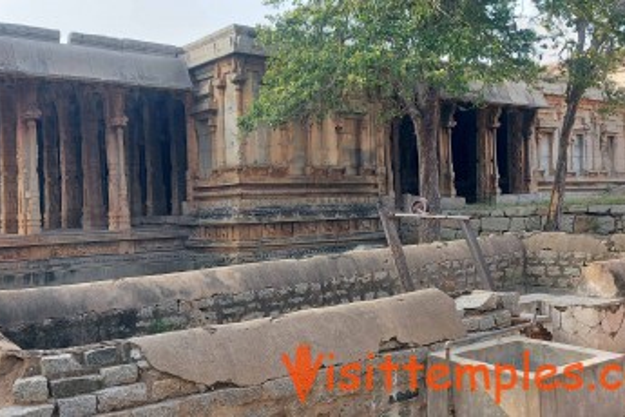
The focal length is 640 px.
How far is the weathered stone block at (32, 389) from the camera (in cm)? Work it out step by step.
Opposite edges: (11, 389), (48, 389)
True size ≈ 19.9 cm
Size in pixels = 48 - 11 = 37 px
Depth = focal length * true size / size in pixels = 640 * 19.9 / 37 = 344.2 cm
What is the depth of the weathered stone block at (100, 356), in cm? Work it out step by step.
Opposite edges: (83, 360), (117, 353)
True size ≈ 20.0 cm
Size in pixels = sqrt((117 - 83)^2 + (360 - 353)^2) = 35 px
Depth = focal length * true size / size in pixels = 640 * 20.0 / 35 = 365.7 cm
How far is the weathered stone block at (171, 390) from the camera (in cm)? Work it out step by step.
Opposite edges: (148, 396), (198, 386)
True size ≈ 30.1 cm
Size in pixels = sqrt((198 - 148)^2 + (396 - 386)^2) = 51 px
Depth = focal length * true size / size in pixels = 640 * 30.1 / 51 = 377.7 cm
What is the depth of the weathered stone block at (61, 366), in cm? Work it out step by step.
Opposite edges: (41, 372), (82, 365)
True size ≈ 23.1 cm
Size in pixels = sqrt((82 - 41)^2 + (372 - 365)^2) = 42 px
Depth = focal length * true size / size in pixels = 640 * 23.1 / 42 = 352.0 cm
